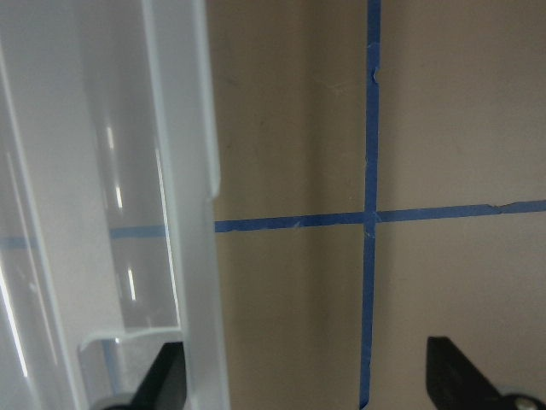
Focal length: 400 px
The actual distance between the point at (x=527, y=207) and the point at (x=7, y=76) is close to 42.7 cm.
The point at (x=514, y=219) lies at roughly 34.5 cm from the camera.
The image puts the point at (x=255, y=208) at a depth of 32.7 cm.
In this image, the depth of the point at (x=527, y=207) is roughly 34.2 cm.
